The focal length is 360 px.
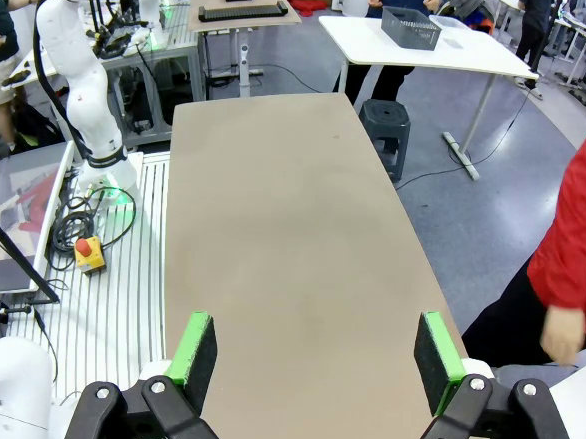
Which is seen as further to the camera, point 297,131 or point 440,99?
point 440,99

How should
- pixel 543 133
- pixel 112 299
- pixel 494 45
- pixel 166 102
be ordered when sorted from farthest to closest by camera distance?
pixel 543 133 → pixel 166 102 → pixel 494 45 → pixel 112 299

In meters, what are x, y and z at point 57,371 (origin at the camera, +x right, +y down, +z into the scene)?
(-0.589, 0.372, 0.713)

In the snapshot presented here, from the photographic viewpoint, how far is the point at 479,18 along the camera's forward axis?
136.75 inches

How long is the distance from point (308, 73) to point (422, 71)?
1.17 m

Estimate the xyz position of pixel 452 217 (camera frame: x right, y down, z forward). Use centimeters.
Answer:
(97.1, -1.5, 207.1)

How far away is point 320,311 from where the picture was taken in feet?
2.36

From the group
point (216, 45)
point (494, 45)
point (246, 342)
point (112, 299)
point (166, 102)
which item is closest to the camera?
point (246, 342)

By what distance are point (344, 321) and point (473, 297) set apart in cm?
134.8

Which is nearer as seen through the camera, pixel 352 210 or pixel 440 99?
pixel 352 210

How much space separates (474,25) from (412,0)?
2.75 m

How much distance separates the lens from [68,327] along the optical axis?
792 millimetres

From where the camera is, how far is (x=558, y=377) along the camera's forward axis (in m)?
1.41

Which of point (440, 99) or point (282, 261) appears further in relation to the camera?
point (440, 99)

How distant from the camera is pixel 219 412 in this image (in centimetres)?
58.0

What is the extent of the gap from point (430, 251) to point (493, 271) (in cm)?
40.0

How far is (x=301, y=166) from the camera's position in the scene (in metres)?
0.98

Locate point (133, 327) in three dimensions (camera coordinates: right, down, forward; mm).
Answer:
(-395, 264, 811)

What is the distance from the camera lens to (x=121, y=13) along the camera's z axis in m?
1.86

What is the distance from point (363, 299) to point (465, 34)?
1.93 m

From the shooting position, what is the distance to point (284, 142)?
104.3cm

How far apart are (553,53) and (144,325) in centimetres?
582.9

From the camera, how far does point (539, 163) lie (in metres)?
2.49
